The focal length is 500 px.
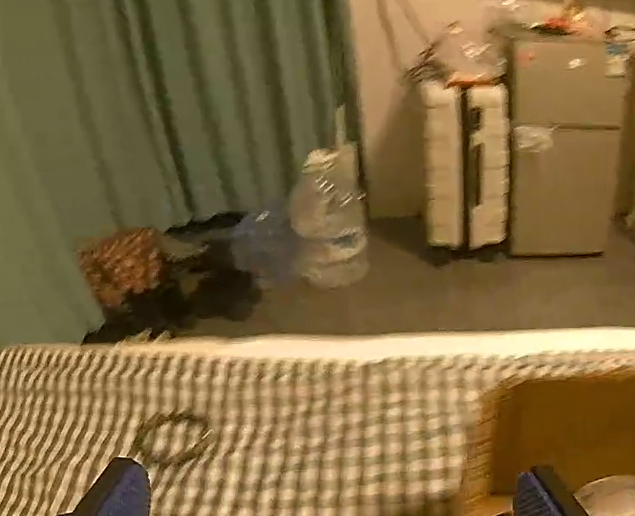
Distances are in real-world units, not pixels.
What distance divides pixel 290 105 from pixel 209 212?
619 mm

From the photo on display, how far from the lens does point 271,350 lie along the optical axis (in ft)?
1.792

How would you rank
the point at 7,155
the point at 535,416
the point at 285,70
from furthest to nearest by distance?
the point at 285,70
the point at 7,155
the point at 535,416

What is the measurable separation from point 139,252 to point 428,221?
1.031 meters

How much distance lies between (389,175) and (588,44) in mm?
941

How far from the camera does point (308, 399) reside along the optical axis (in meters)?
0.469

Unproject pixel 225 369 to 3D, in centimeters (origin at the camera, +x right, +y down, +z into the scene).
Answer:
(-9.8, 11.7, 51.8)

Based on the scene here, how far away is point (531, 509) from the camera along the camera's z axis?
0.314 feet

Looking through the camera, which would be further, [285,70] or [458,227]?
[285,70]

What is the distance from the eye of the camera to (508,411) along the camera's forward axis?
11.65 inches

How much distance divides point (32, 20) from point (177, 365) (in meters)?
1.384

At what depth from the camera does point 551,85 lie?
1365 millimetres

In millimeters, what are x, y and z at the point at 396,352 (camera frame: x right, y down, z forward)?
(81, 97, 507)

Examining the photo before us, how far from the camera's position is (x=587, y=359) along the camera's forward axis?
449mm

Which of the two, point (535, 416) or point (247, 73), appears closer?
point (535, 416)

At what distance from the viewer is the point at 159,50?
186.4cm

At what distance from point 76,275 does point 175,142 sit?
2.706 ft

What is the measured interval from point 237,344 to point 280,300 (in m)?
1.096

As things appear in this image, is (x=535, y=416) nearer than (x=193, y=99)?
Yes

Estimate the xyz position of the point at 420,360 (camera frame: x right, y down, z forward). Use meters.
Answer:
(0.102, 0.100, 0.483)

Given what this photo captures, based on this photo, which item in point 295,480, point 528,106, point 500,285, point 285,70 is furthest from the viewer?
point 285,70

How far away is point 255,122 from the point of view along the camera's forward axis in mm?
2015

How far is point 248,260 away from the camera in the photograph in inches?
67.35
